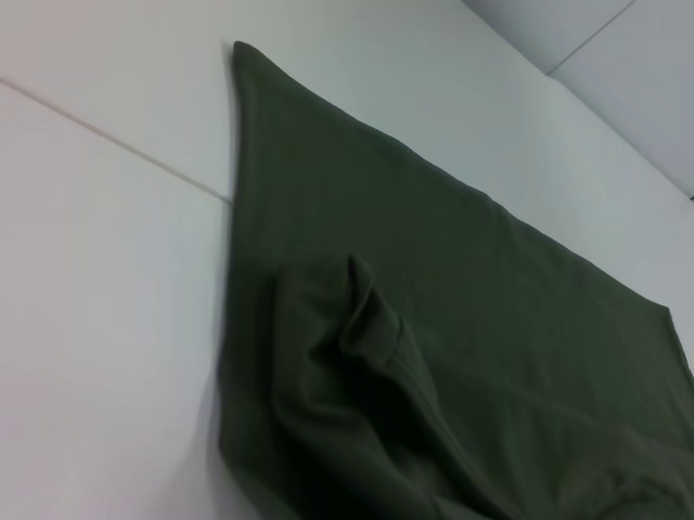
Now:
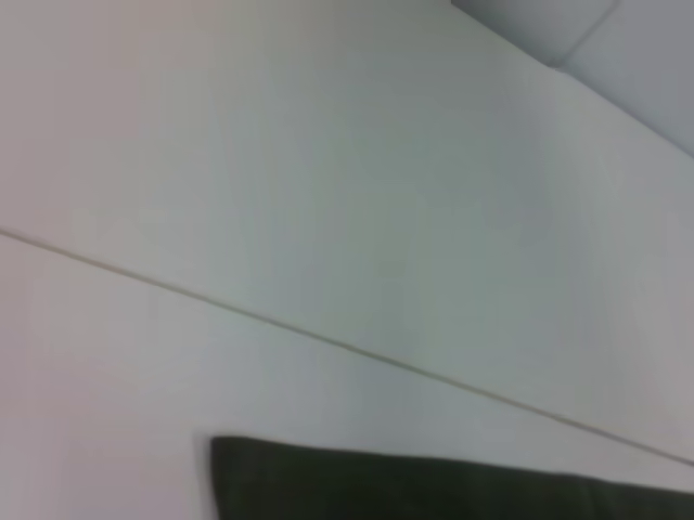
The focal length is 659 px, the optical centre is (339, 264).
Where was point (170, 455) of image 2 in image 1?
[214, 341]
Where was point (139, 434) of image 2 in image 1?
[187, 317]
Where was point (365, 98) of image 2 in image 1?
[385, 65]
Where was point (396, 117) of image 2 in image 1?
[411, 88]
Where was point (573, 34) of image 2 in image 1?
[569, 43]
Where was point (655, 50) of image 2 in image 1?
[643, 68]
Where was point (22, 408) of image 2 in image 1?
[82, 274]
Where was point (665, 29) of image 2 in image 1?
[654, 49]
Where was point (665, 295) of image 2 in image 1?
[641, 289]
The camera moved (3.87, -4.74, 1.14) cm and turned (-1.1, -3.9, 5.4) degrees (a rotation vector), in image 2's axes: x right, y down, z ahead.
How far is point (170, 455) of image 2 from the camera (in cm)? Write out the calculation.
In image 1: (214, 341)
Lens distortion: small
With the camera's turn undone = (214, 341) rotated by (1.1, 3.9, -5.4) degrees = (267, 337)
Shift in y = 337 - 455 = -118 px
Pixels from centre = 337 - 264 = 73 px
Depth = (focal length * move down - pixels from centre * move ahead) / shift = (659 * (-4.74) - 73 * 1.14) / (-118) = (-3123.66 - 83.22) / (-118) = -3206.88 / (-118) = 27.2 cm
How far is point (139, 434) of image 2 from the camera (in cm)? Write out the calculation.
In image 1: (187, 317)
Lens distortion: small
With the camera's turn undone = (187, 317) rotated by (1.1, 3.9, -5.4) degrees = (239, 315)
Shift in y = 315 - 434 = -119 px
Pixels from centre = 315 - 264 = 51 px
Depth = (focal length * move down - pixels from centre * move ahead) / shift = (659 * (-4.74) - 51 * 1.14) / (-119) = (-3123.66 - 58.14) / (-119) = -3181.8 / (-119) = 26.7 cm
